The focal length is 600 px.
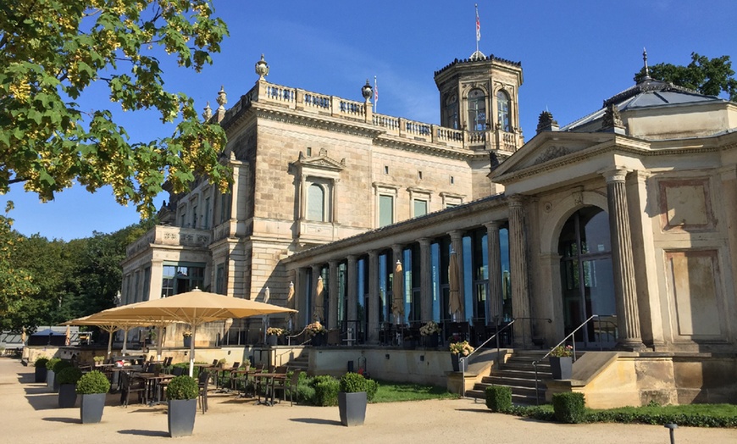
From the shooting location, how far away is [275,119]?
35.4 metres

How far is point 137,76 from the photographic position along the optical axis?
33.2 ft

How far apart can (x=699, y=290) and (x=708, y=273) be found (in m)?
0.51

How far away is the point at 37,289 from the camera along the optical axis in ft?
93.5

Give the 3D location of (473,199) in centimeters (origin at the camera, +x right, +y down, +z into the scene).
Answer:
(742, -159, 4247)

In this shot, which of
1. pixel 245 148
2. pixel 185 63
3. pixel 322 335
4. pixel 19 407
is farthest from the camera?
pixel 245 148

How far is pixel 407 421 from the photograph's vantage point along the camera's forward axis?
1244cm

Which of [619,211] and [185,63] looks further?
[619,211]

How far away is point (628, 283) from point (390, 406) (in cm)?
691

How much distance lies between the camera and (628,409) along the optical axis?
43.9 ft

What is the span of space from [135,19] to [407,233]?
16921 millimetres

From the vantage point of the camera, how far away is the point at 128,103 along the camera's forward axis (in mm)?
9664

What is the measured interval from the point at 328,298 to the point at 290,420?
19069 mm

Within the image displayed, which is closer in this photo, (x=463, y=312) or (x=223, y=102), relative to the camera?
(x=463, y=312)

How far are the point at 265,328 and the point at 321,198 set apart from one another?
9142 mm

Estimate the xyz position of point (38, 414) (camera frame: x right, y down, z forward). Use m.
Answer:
(-7.87, 4.59, 14.27)

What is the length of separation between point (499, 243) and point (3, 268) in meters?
21.5

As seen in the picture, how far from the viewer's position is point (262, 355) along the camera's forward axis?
2623cm

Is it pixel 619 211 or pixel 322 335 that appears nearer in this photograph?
pixel 619 211

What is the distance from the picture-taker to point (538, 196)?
62.4 feet

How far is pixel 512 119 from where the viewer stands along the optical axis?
4447 centimetres

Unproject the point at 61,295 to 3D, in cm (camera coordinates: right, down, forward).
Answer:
(-2869, 685, 5591)

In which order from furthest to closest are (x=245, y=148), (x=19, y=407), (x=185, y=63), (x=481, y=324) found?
(x=245, y=148) → (x=481, y=324) → (x=19, y=407) → (x=185, y=63)
